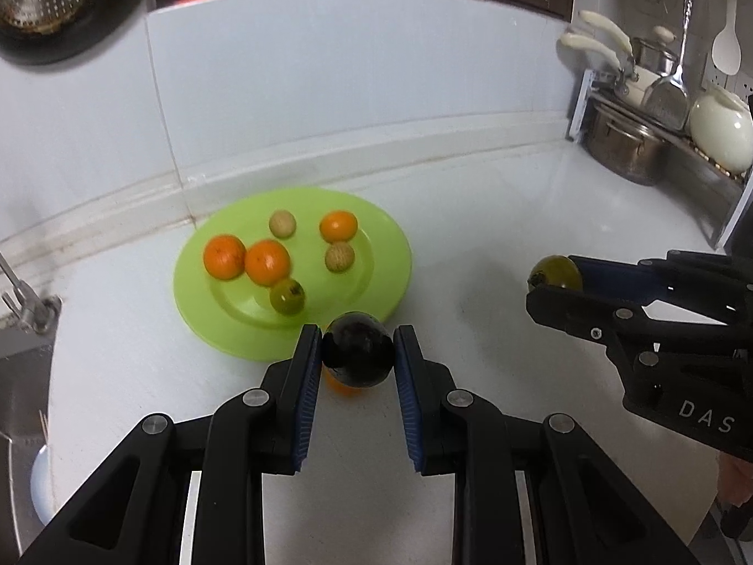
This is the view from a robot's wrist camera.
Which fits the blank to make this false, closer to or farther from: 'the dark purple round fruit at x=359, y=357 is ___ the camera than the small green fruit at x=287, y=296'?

farther from

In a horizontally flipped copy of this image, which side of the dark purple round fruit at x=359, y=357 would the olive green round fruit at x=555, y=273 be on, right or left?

left

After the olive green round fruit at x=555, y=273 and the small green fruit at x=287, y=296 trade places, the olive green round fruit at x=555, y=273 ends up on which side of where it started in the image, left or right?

left

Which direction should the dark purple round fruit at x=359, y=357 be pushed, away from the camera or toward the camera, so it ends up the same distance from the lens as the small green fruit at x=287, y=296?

away from the camera

